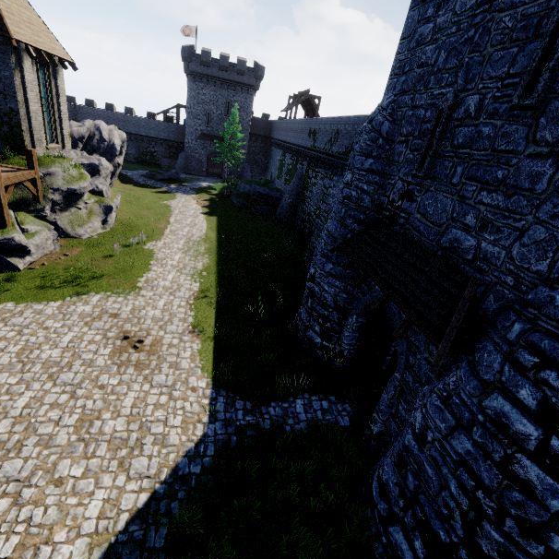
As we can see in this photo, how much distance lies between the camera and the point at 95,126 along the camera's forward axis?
24124 millimetres

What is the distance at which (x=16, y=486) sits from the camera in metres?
6.55

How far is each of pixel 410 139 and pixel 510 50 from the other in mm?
3086

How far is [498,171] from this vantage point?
615 centimetres

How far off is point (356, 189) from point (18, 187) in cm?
1774

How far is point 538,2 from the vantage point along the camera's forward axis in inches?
222

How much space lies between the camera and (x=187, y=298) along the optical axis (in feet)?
47.8

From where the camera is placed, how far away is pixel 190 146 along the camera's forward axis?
154ft

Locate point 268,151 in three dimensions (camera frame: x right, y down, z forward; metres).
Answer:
(-1.92, -22.56, 51.68)

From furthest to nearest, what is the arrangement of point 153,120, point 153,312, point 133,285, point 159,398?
point 153,120
point 133,285
point 153,312
point 159,398

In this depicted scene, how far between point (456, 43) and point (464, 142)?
112 inches

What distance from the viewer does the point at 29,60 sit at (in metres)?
16.2

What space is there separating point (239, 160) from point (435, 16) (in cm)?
3568

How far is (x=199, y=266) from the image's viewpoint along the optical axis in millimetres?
18190

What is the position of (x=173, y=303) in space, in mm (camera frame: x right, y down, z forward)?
(-5013, 1142, 13919)

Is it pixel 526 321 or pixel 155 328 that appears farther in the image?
pixel 155 328

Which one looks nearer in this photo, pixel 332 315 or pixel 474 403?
pixel 474 403

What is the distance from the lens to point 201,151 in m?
47.6

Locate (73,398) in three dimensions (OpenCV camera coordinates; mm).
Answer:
(-6094, 3489, 8677)

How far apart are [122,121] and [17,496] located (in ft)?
176

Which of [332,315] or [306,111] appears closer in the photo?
[332,315]

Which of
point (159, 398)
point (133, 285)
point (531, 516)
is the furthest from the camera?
point (133, 285)

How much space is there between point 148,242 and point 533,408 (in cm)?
2033
